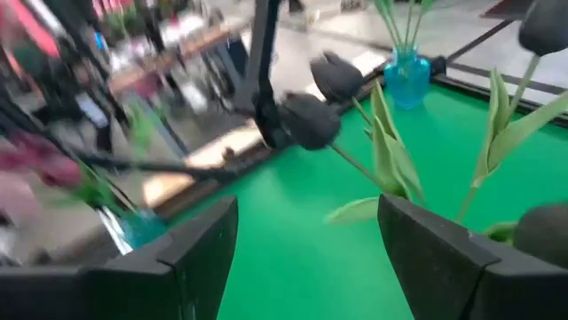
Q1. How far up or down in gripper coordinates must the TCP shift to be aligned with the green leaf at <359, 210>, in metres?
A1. Go 0.049 metres down.

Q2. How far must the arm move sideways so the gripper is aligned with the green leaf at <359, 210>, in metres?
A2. Probably 0.043 metres to the right.

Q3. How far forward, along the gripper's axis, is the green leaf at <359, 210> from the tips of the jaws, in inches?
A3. 3.1 inches from the fingertips.

